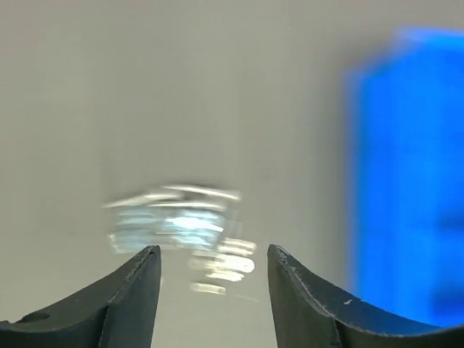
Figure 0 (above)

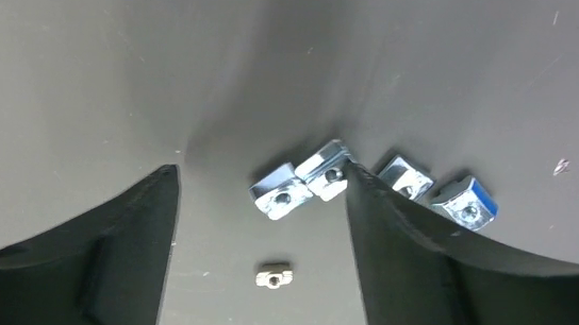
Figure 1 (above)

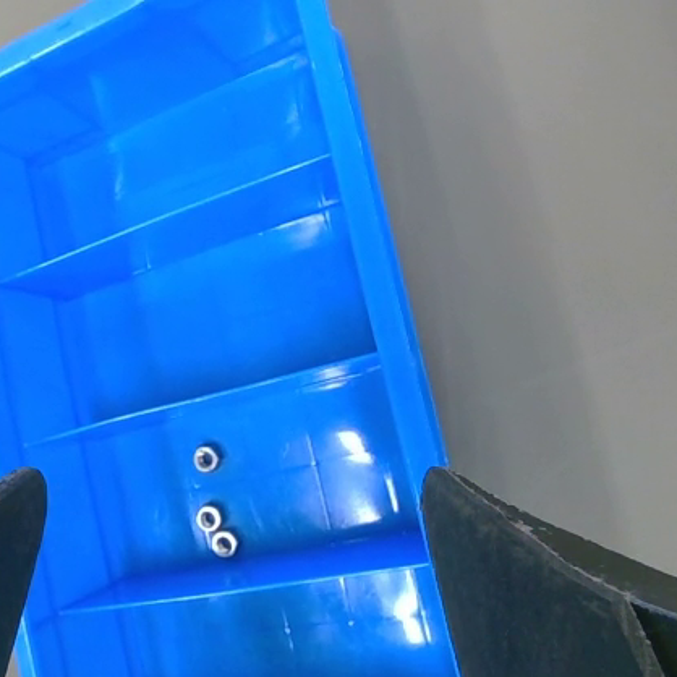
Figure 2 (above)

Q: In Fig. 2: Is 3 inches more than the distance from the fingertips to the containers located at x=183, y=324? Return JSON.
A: {"answer": false}
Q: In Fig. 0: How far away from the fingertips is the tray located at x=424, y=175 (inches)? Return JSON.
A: {"answer_in": 8.7}
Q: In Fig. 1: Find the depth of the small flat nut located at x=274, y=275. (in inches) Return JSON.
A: {"answer_in": 6.9}
